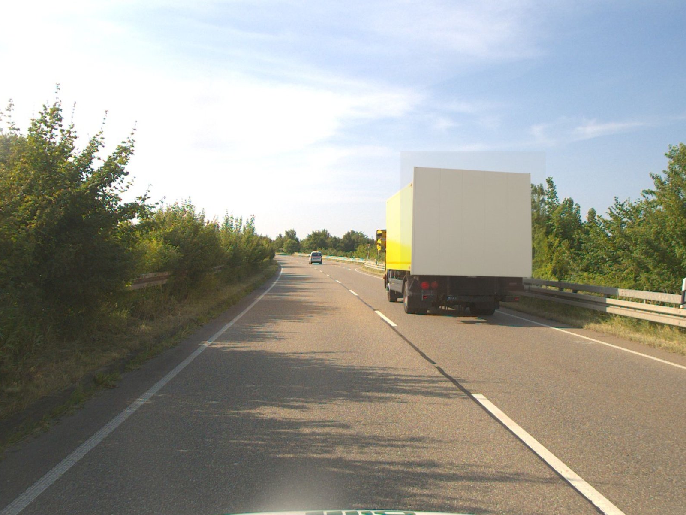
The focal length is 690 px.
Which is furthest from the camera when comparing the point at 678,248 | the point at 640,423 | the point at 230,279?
the point at 230,279

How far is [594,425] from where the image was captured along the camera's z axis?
261 inches

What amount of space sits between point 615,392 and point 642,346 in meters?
4.87

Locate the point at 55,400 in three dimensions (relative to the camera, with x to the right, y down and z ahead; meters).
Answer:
(-2.77, 1.31, 6.59)

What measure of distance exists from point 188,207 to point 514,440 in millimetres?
16908

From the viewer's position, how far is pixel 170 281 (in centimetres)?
1600

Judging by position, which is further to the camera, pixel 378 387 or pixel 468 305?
pixel 468 305

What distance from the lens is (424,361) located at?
1032cm

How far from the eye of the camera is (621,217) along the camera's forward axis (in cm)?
2934

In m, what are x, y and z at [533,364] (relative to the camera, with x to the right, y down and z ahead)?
(2.79, 1.49, 10.25)

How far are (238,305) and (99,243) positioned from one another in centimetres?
1196

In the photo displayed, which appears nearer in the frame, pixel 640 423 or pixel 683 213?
pixel 640 423

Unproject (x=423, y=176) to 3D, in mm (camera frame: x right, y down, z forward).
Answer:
(1915, -1832, 16478)

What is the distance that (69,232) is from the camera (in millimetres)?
8928

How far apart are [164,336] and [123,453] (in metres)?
6.45

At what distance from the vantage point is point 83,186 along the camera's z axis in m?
10.4

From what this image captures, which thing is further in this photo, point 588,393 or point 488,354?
point 488,354

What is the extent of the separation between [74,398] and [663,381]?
7211mm

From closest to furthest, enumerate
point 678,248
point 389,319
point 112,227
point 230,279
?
point 112,227 < point 389,319 < point 678,248 < point 230,279

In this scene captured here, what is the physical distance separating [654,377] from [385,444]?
17.4ft

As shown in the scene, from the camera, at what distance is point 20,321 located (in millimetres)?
7710

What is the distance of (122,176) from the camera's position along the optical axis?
28.7 feet

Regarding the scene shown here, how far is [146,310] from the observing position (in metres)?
14.0
